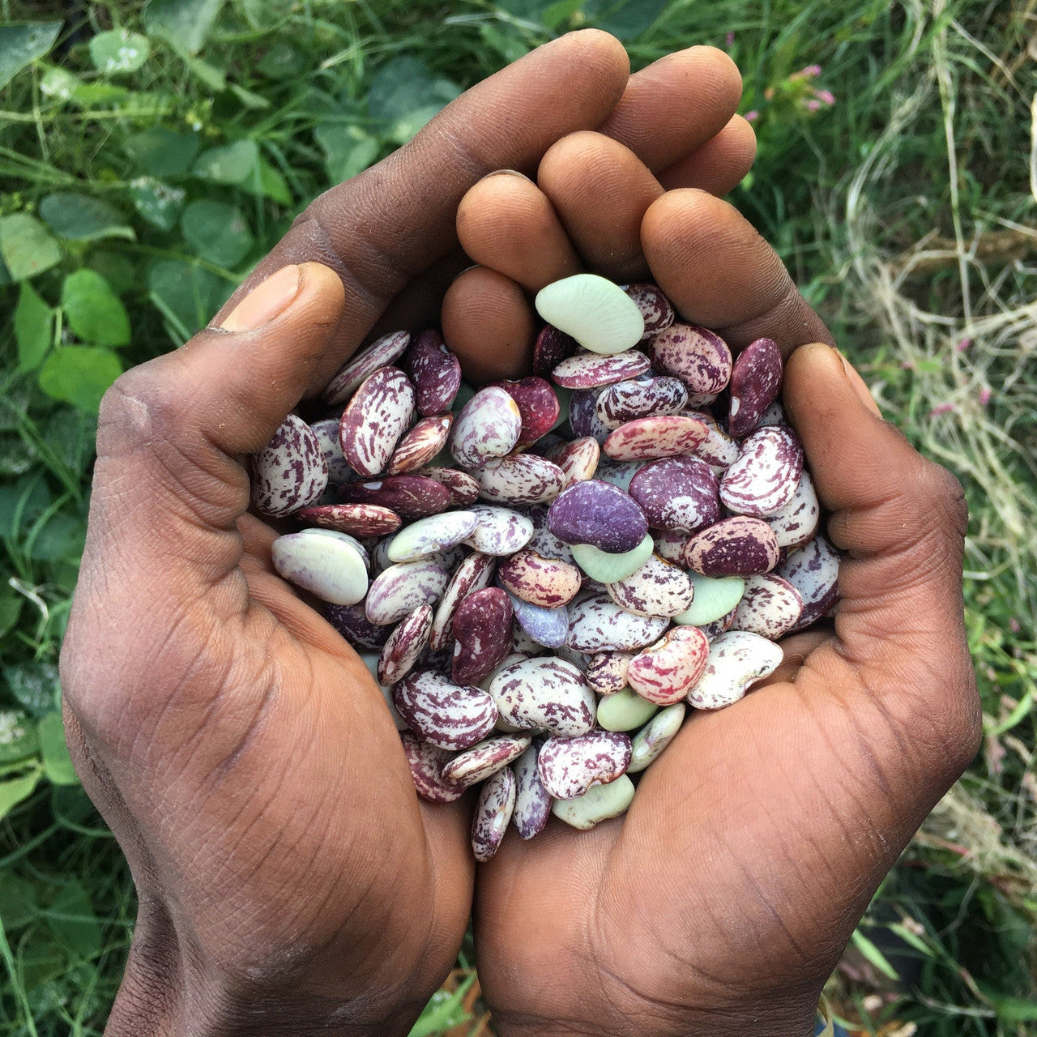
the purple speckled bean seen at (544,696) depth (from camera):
0.22 m
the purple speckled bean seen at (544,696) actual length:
0.02 m
